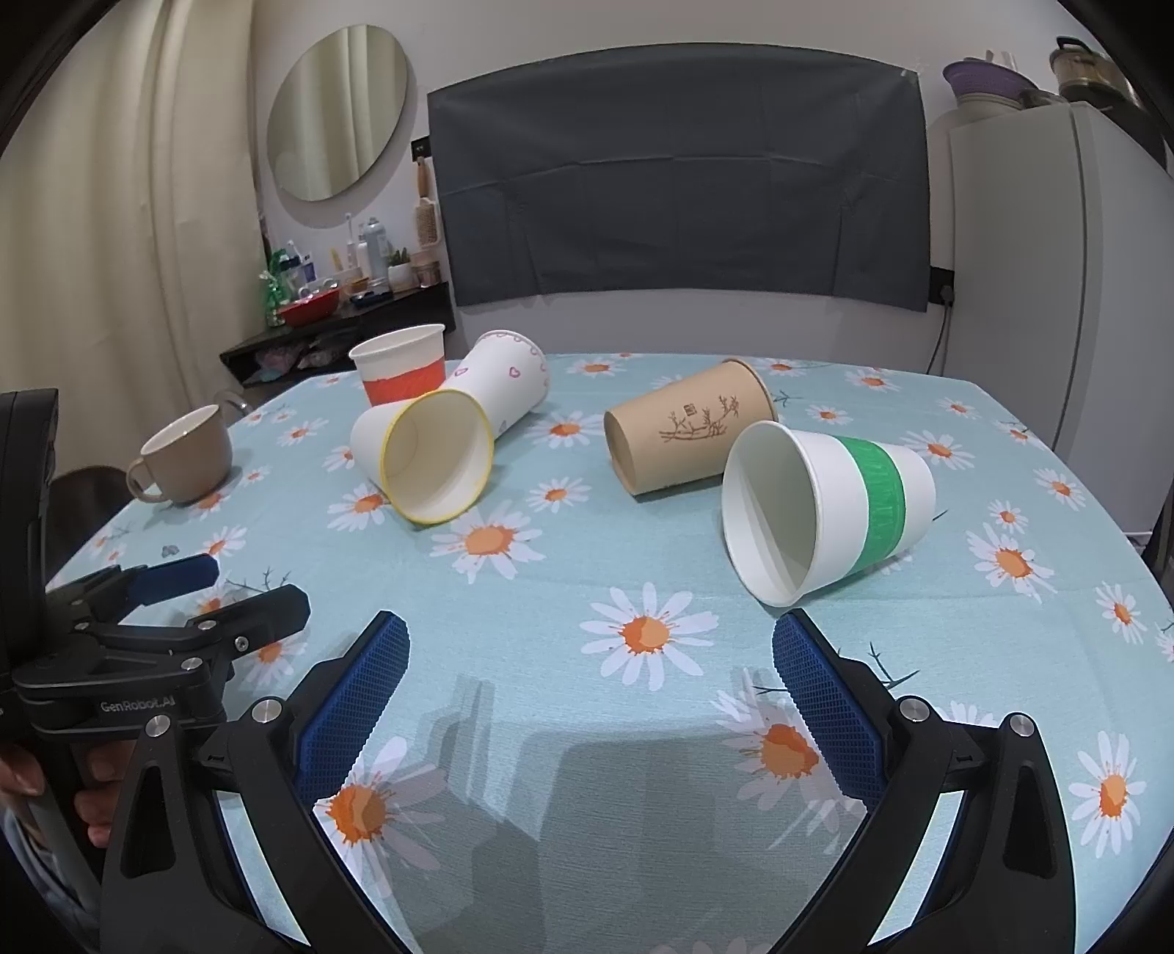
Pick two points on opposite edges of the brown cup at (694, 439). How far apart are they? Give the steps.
Actual span ≈ 5.6 cm
Opposite edges: (671, 385), (711, 476)
Span in pixels = √((711 − 671)² + (476 − 385)²) = 99 px
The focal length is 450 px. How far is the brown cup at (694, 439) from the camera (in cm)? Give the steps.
Depth = focal length × actual span / span in pixels = 450 × 5.6 / 99 = 25.5 cm
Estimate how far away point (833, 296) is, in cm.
82.7
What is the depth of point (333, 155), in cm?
88.5
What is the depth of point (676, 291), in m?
0.925
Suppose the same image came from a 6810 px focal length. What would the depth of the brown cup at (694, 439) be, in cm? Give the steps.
Depth = focal length × actual span / span in pixels = 6810 × 5.6 / 99 = 385.2 cm
